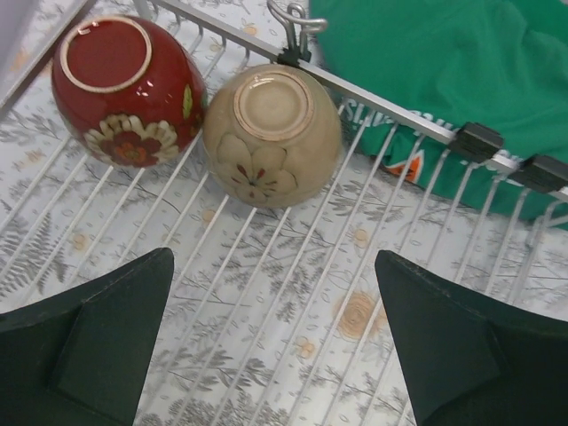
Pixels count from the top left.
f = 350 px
**Give the 3D distance separating the red floral bowl located at (130, 95) and the beige bowl located at (272, 128).
[A] 20.7 centimetres [B] 9.5 centimetres [C] 4.4 centimetres [D] 2.0 centimetres**
B

**Depth estimate for the beige bowl located at (272, 128), please.
[A] 14.0 centimetres [B] 36.4 centimetres [C] 8.7 centimetres [D] 22.6 centimetres**
D

**Set the gripper width for the beige bowl located at (272, 128): how wide is it?
[A] 3.2 centimetres [B] 4.7 centimetres [C] 10.0 centimetres [D] 6.8 centimetres**
C

